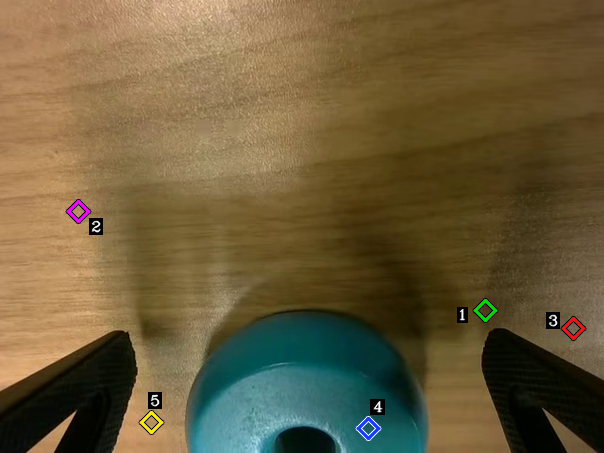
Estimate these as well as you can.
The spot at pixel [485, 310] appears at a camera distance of 0.097 m.
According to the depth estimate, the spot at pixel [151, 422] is 0.112 m from the camera.
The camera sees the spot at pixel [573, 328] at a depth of 0.098 m.
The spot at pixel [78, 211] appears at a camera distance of 0.089 m.
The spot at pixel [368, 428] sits 0.084 m from the camera.
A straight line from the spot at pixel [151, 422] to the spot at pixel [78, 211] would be 0.068 m long.
